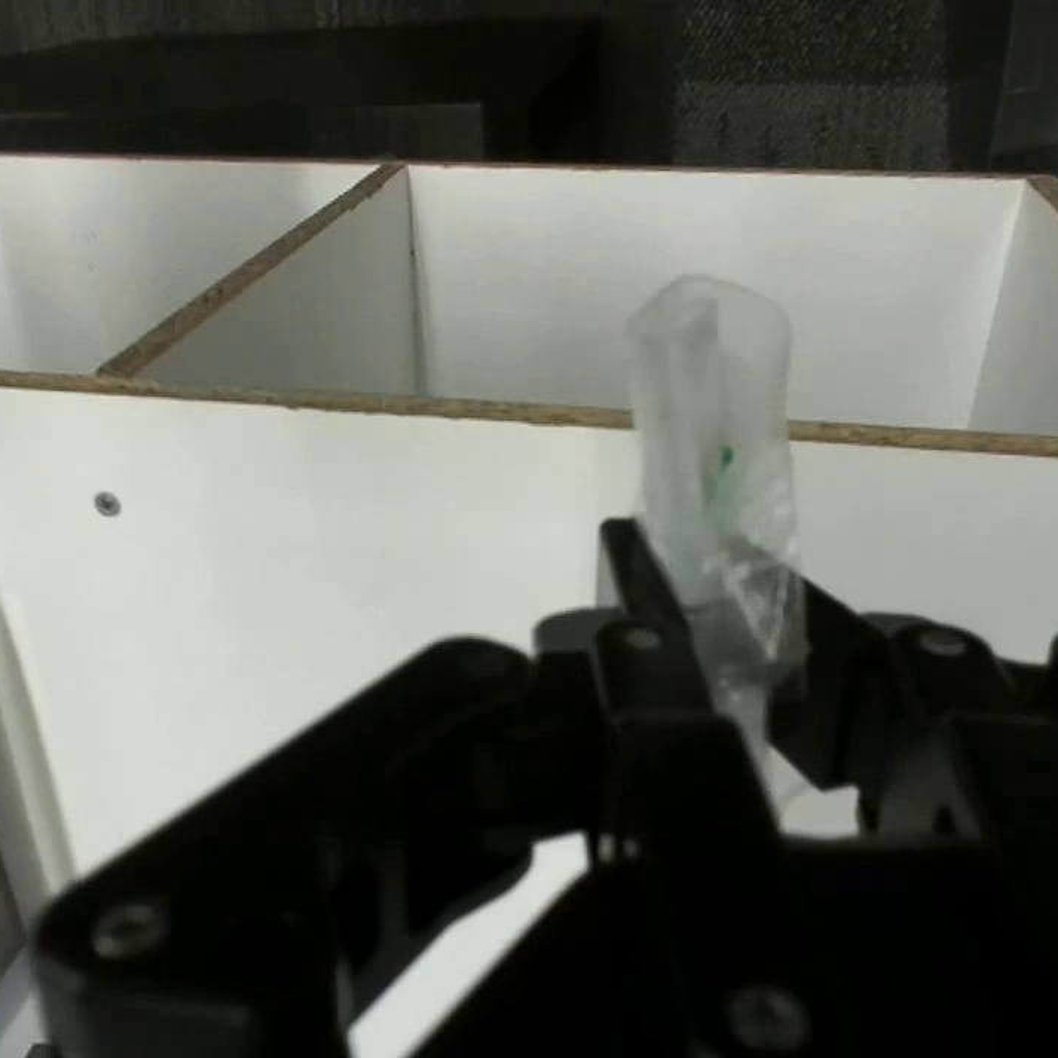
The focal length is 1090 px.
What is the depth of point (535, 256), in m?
0.560
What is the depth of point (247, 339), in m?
0.369
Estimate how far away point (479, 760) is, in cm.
11.3
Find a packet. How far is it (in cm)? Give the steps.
Position in the image: (712, 404)
Endpoints: (641, 509), (795, 501)
Apparent size = √((795 − 641)² + (509 − 501)²) = 154 px
Real size ≈ 2.3 cm
Distance from the camera = focal length × real size ÷ apparent size = 1090 × 2.3 ÷ 154 = 16.3 cm
